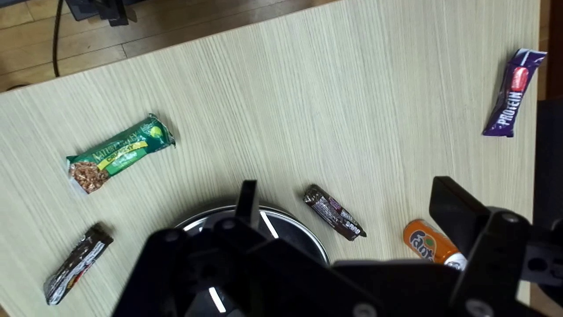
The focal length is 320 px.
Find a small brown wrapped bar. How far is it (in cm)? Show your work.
Location: (335, 211)
Edge pixels: (327, 222), (342, 206)
Apparent size = √((342 - 327)² + (222 - 206)²) = 22 px
Real size ≈ 3.6 cm
Depth = focal length · real size / apparent size = 320 · 3.6 / 22 = 52.4 cm
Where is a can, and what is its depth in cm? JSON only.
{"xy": [424, 241], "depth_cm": 54.5}
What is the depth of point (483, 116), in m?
0.557
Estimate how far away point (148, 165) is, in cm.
43.9
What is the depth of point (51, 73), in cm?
115.4
